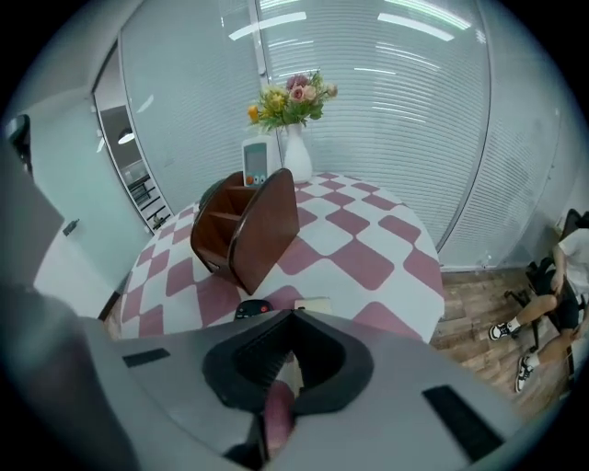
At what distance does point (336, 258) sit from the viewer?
210 millimetres

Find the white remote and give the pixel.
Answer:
[255, 163]

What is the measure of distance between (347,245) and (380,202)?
19.8cm

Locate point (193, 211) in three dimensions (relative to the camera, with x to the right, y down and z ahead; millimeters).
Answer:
(-375, -112, 452)

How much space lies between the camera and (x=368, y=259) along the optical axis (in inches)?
7.83

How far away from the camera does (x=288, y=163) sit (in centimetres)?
45.2

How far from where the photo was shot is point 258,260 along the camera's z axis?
6.94 inches

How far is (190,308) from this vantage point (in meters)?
0.168

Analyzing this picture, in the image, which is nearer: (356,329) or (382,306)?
(356,329)

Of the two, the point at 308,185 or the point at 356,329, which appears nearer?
the point at 356,329

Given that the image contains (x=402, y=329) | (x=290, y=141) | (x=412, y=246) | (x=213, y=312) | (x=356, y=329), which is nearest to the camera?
(x=356, y=329)

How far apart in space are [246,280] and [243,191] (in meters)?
0.124

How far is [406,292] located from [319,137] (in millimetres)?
628

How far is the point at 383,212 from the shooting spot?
11.42 inches

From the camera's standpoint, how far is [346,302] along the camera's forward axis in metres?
0.156

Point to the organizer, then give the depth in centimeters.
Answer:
(247, 231), 14.8 centimeters

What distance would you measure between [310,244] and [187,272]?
23.9cm

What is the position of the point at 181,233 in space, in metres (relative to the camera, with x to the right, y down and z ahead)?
(-0.326, -0.023, 0.342)

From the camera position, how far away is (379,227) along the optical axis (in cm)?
25.1
